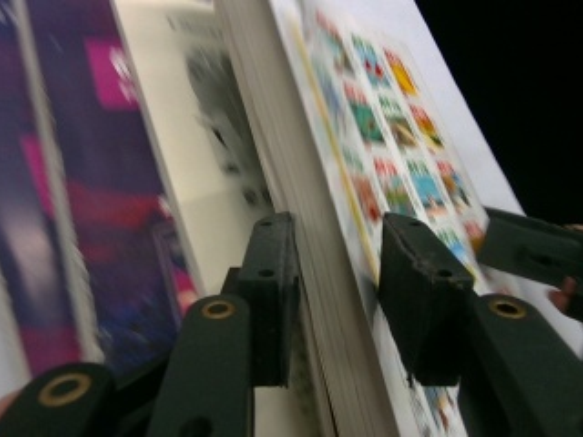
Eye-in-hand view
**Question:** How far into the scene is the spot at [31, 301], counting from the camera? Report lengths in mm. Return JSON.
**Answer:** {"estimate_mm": 101}

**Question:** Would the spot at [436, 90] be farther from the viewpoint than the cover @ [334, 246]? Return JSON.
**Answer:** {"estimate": true}

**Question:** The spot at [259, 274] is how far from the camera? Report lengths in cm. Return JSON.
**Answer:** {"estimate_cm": 7.6}

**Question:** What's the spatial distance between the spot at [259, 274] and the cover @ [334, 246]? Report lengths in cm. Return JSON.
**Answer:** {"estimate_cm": 3.5}

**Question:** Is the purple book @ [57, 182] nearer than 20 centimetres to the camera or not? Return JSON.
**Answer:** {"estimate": true}

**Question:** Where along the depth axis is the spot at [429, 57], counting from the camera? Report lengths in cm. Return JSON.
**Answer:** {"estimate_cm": 33.2}

